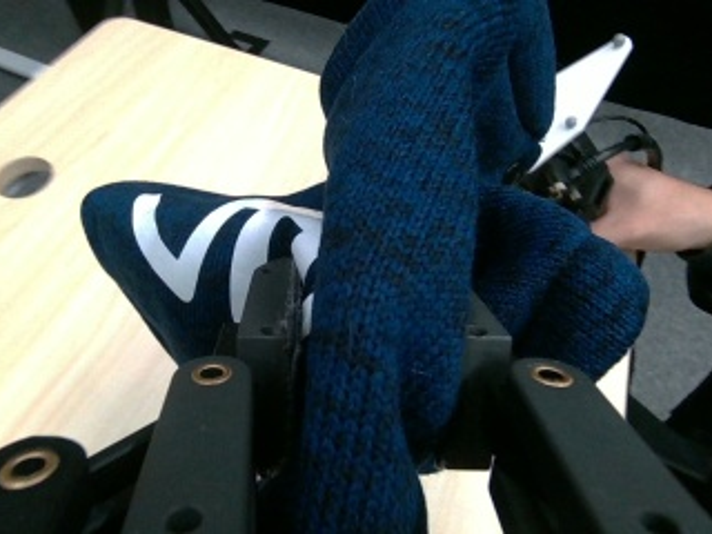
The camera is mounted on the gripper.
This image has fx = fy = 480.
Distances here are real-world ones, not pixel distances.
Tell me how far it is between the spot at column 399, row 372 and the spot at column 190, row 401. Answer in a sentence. The spot at column 190, row 401 lies at a distance from the spot at column 399, row 372 of about 30 millimetres.
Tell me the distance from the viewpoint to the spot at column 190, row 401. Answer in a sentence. Relative to the camera, the spot at column 190, row 401 sits at a depth of 63 millimetres.
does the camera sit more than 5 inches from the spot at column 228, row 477 no
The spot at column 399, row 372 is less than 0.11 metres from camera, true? yes
